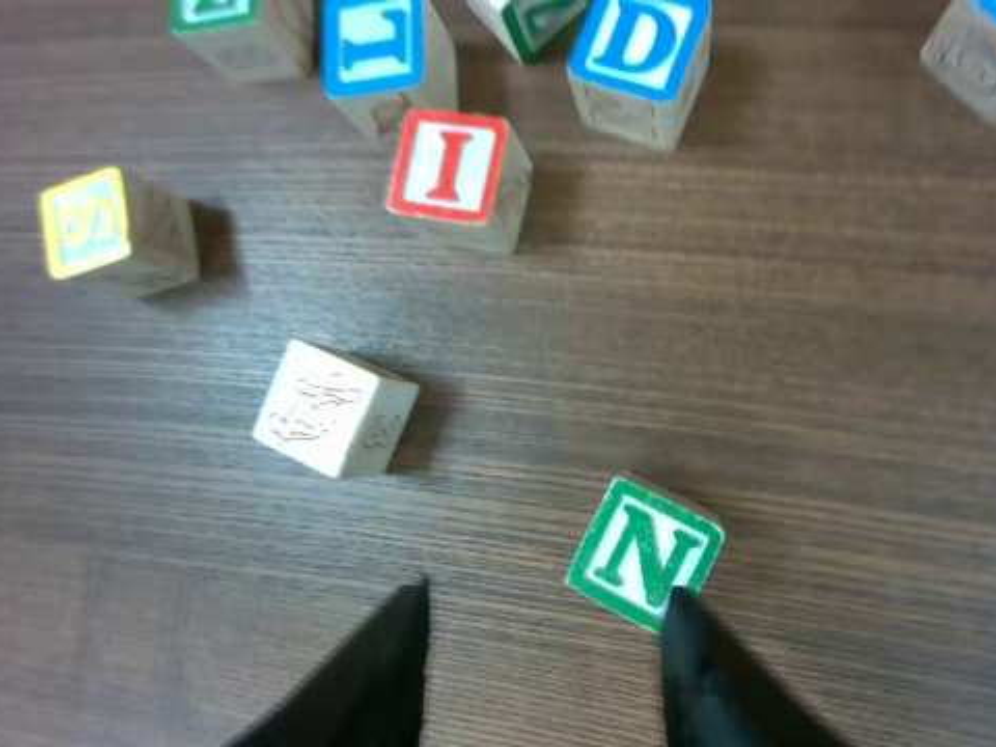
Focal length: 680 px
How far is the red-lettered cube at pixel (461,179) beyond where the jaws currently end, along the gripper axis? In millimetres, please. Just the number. 113
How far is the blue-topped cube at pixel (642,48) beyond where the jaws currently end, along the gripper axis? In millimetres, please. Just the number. 121
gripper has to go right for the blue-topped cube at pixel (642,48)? Yes.
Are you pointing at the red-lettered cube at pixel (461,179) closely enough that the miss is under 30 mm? No.
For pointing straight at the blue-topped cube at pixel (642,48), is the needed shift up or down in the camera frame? up
